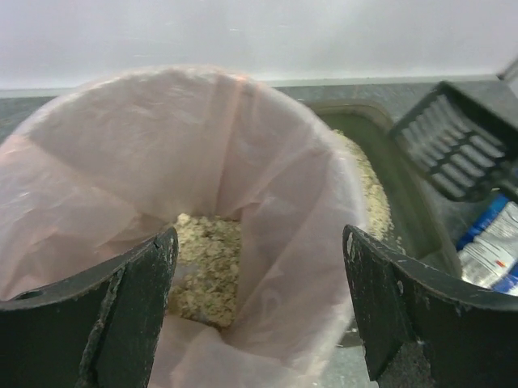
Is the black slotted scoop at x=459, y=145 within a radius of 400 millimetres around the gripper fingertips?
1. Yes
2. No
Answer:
1
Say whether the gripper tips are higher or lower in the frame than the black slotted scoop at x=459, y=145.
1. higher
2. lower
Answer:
2
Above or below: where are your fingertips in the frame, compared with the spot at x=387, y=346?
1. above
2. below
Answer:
1
